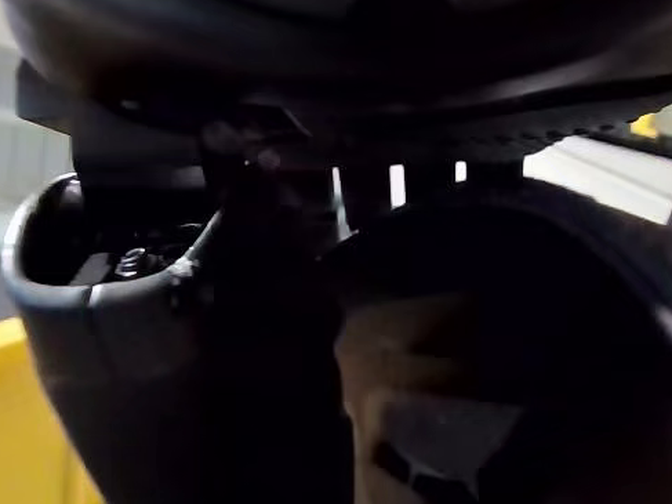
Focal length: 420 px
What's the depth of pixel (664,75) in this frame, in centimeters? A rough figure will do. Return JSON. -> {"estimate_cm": 6}
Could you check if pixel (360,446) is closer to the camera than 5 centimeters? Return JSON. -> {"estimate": false}
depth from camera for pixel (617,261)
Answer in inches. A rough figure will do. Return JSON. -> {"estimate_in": 2}
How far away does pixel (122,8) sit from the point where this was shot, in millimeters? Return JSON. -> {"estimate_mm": 48}
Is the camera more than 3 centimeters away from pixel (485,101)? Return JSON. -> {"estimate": true}
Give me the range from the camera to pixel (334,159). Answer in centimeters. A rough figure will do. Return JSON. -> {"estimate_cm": 7}
